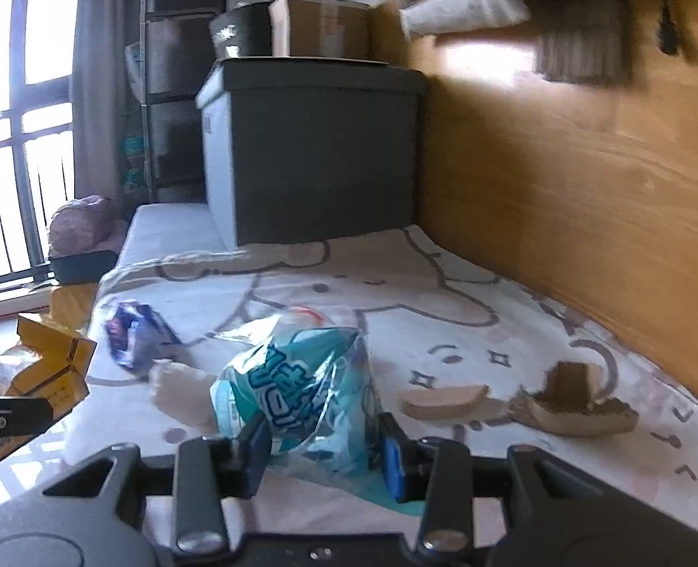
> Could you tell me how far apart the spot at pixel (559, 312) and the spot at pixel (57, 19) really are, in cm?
Roughly 236.7 cm.
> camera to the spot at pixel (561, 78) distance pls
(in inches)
Roughly 17.7 in.
